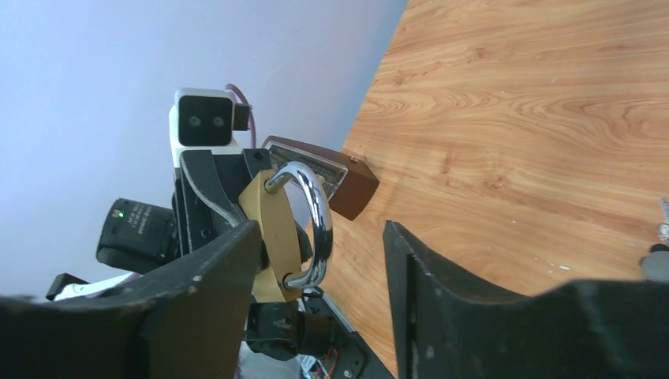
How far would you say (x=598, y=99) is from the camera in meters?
0.343

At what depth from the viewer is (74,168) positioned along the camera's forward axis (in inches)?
24.27

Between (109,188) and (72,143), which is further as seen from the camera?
(109,188)

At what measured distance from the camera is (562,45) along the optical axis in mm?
401

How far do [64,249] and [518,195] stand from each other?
0.772 m

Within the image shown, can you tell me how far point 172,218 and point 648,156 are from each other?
419 millimetres

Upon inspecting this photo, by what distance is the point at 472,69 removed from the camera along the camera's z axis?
0.513m

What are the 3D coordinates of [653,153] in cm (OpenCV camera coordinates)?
(27.9, -2.9, 29.0)

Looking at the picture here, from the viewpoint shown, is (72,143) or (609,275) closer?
(609,275)

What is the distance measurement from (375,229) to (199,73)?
1.501 feet

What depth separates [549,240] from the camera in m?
0.333

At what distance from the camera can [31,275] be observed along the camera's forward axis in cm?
62.5

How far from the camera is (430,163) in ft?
1.688

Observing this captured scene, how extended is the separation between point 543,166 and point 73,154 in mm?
744

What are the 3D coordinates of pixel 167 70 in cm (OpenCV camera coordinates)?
(-31.3, -22.4, 64.3)

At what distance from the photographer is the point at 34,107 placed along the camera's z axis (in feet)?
1.882

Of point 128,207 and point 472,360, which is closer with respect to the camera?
point 472,360
